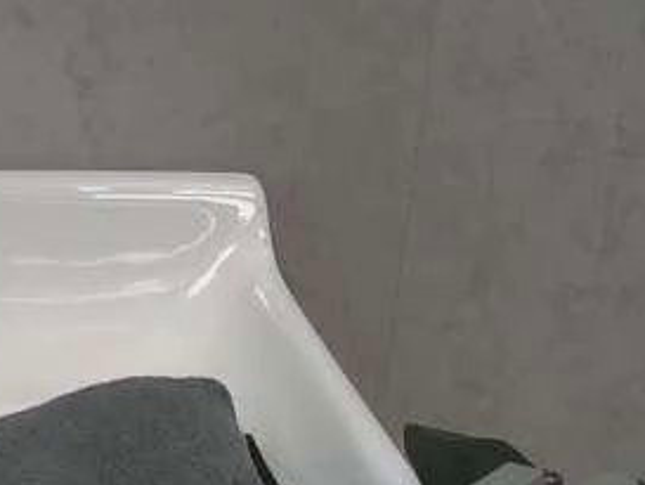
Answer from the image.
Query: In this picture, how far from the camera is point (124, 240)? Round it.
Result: 38 cm
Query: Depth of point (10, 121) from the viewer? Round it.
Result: 39 cm
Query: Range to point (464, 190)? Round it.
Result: 47 cm
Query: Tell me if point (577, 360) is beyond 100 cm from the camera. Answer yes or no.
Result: no
